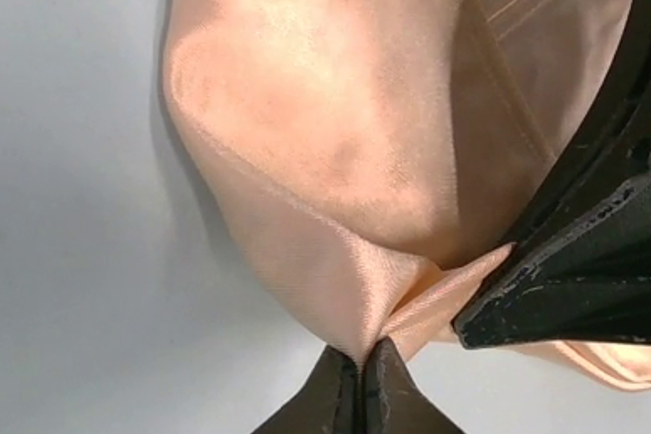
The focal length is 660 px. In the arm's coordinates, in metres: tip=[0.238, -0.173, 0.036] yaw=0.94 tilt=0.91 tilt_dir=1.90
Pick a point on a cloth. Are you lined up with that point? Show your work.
Cloth: pixel (328, 100)
Where the gripper would land if lowered straight down: (288, 322)
Gap right in the image ≈ 0.010 m
Gap up in the image ≈ 0.057 m
Image right, in the arm's axes = (cos(yaw), sin(yaw)) = (cos(0.94), sin(0.94)) = (0.590, 0.808)
Image up, in the arm's axes = (-sin(yaw), cos(yaw)) = (-0.808, 0.590)
Move = gap right × image right + gap up × image up = 0.010 × (0.590, 0.808) + 0.057 × (-0.808, 0.590) = (-0.040, 0.042) m
Goal = tip + move = (0.238, -0.173) + (-0.040, 0.042) = (0.198, -0.131) m
Length of the move = √((-0.040)² + 0.042²) = 0.058 m
Lined up (within 0.02 m)? 0.058 ≥ 0.02, so no
